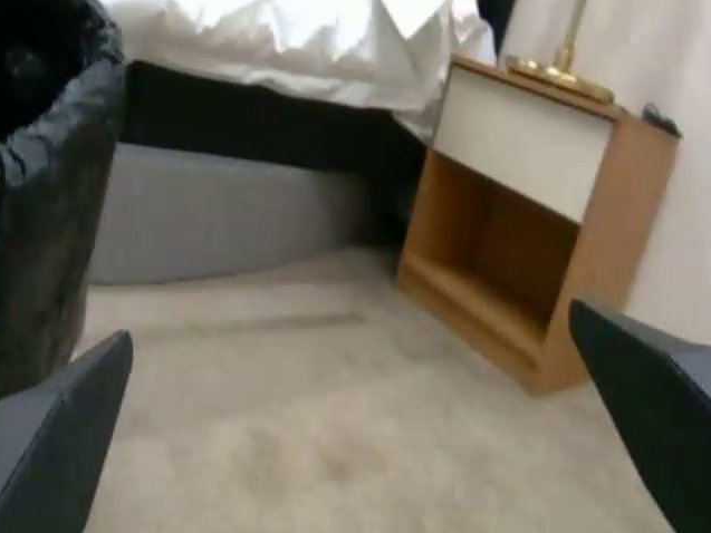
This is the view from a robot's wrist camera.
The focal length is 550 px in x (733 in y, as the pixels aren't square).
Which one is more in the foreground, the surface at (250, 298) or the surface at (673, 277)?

The surface at (250, 298).

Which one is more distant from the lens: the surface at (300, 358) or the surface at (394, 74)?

The surface at (394, 74).

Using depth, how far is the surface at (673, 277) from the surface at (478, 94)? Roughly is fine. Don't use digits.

Fifty-two centimetres.

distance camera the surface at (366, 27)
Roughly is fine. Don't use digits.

One hundred six centimetres.

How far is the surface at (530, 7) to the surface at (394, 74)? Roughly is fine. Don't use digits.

Fifty-five centimetres.

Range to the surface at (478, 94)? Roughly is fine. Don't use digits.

One hundred nineteen centimetres.

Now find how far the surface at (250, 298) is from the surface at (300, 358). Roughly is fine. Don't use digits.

Seventeen centimetres.

